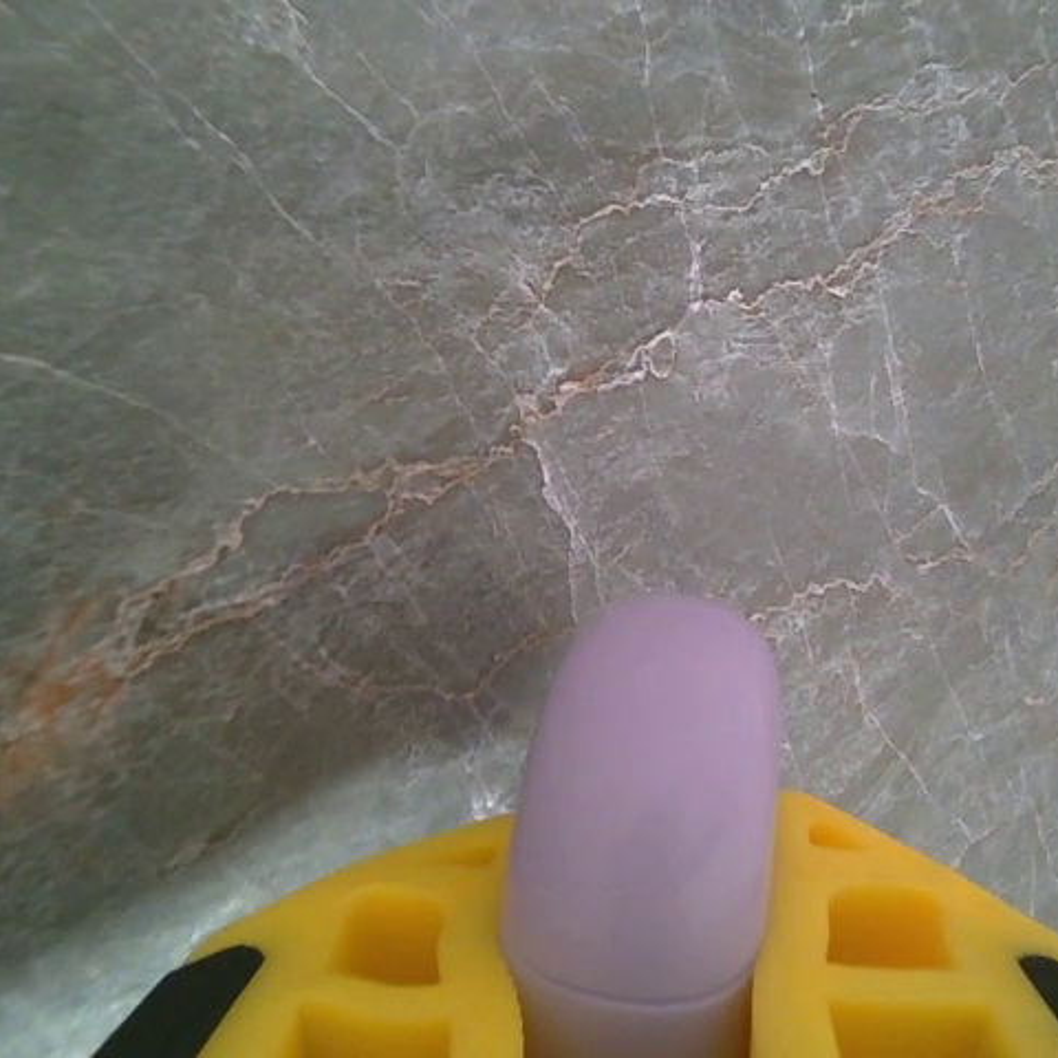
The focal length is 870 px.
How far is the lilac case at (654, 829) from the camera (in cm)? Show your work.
Real span: about 1.9 cm
Edge pixels: (517, 819), (772, 839)
Span in pixels = sqrt((772 - 517)^2 + (839 - 819)^2) = 256 px
Distance = focal length * real span / span in pixels = 870 * 1.9 / 256 = 6.5 cm
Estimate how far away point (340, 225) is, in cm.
9.8
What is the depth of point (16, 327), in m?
0.082
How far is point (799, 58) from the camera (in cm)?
13.3
